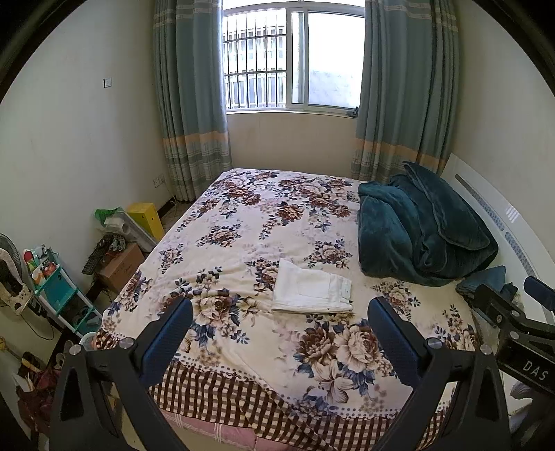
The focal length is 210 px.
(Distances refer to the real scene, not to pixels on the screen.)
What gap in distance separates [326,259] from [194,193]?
1.735 metres

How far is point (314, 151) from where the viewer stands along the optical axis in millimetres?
1737

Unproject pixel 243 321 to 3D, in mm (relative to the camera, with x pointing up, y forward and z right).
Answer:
(-310, 700, -128)

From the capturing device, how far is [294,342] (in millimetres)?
644

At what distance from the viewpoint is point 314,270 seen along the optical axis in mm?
864

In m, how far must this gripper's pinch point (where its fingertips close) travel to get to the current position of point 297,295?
0.665

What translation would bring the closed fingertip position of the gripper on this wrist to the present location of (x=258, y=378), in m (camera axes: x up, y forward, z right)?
(-0.399, 0.397, -0.063)

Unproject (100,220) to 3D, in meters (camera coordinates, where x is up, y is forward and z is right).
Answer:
(0.104, 1.171, -1.359)

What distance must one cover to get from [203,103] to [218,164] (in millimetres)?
642

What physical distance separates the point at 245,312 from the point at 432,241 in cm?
82.5

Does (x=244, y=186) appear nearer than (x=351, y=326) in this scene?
No

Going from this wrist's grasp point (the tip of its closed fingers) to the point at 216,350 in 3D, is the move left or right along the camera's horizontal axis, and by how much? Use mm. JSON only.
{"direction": "left", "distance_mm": 210}

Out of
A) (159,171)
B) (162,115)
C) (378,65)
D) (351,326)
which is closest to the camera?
(351,326)

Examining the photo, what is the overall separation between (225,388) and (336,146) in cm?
179.7

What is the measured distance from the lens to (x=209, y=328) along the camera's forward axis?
67.1 centimetres

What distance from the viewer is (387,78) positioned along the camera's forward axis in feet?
3.561

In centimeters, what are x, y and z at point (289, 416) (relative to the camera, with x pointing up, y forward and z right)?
(-51.0, 43.0, 2.7)

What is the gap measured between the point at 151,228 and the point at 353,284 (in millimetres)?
1615

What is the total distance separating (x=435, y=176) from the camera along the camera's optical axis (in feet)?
3.165

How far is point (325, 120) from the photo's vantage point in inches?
60.64

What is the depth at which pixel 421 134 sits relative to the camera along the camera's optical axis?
1.274 metres

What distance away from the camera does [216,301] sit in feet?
2.488

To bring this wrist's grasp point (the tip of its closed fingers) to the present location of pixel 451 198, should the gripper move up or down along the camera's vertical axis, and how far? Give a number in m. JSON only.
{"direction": "up", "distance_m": 0.218}

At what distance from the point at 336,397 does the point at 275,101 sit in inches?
83.37

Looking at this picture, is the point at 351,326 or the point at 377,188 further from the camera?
the point at 377,188

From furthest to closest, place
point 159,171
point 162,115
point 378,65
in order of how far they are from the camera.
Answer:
point 159,171
point 162,115
point 378,65
